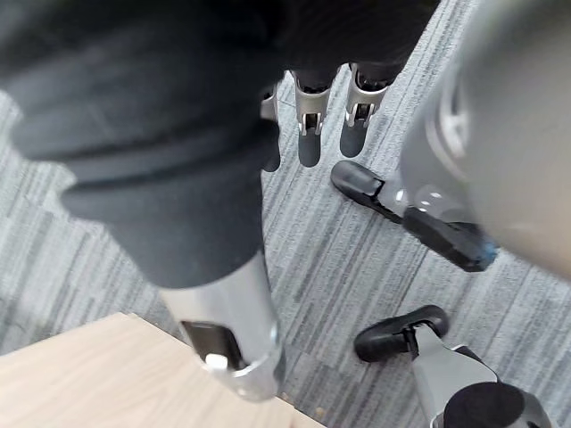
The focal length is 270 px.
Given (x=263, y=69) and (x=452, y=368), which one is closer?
(x=263, y=69)

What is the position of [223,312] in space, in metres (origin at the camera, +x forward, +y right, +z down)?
(0.063, -0.012, 0.020)

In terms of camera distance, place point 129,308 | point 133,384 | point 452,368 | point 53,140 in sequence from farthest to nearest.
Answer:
point 129,308
point 133,384
point 452,368
point 53,140

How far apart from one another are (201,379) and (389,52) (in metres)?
0.60

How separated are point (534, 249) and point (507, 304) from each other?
57.8cm

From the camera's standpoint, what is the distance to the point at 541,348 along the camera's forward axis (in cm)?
51.9

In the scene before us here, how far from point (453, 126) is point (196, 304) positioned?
0.12 m

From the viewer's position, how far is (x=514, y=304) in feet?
1.74

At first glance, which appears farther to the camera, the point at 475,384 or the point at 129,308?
the point at 129,308

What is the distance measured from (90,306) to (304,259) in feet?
1.76

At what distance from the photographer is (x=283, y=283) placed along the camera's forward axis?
60.1 centimetres

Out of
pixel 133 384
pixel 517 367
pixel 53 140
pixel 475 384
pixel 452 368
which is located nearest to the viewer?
pixel 53 140

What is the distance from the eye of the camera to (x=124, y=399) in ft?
1.34

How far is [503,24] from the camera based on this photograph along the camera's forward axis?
77 millimetres

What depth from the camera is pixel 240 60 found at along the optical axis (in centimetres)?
4.8

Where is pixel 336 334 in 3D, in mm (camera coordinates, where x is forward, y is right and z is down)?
(581, 128, 237)

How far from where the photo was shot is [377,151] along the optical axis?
1.864 feet

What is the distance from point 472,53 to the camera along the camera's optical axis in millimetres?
90

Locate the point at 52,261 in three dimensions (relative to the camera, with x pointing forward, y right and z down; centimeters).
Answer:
(68.6, -56.7, 9.5)

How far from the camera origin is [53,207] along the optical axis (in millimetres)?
686

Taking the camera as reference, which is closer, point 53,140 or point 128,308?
point 53,140

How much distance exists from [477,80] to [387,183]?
465mm

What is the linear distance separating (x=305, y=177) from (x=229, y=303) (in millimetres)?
551
